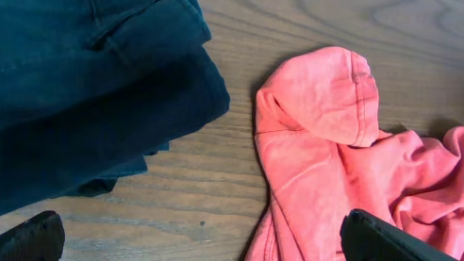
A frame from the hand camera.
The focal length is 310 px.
- the coral cloth near 340,168 along-axis distance ahead of gripper: 18.0 cm
